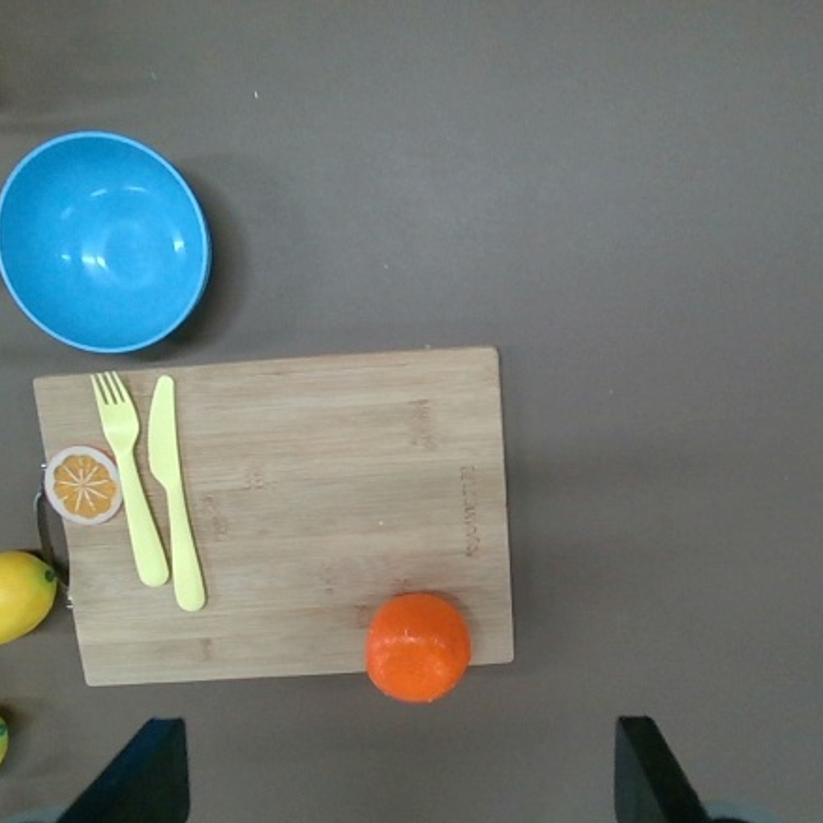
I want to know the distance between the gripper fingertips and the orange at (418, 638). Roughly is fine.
0.33 m
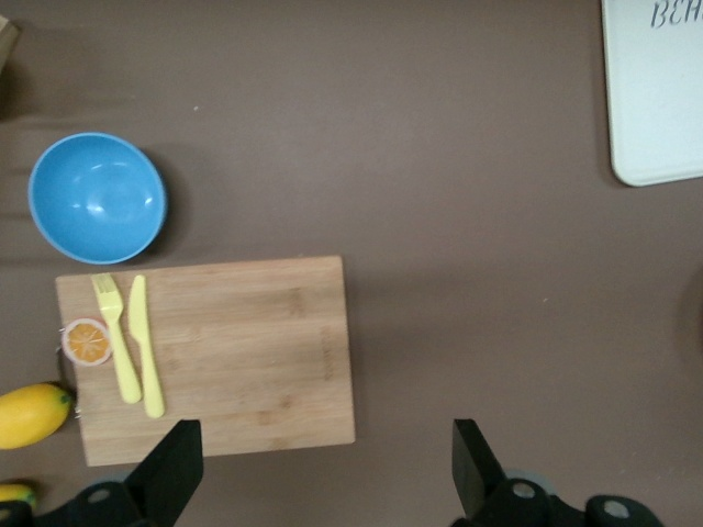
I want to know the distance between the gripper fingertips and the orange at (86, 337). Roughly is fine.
0.44 m
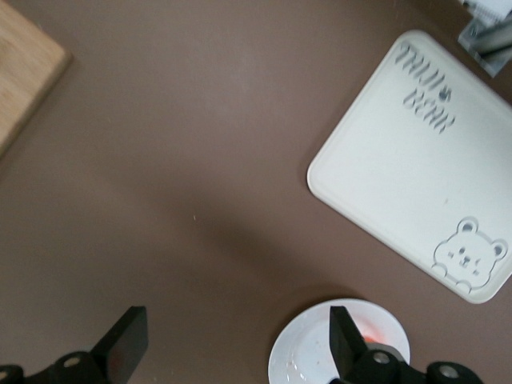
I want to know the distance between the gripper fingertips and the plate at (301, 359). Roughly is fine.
0.40 m
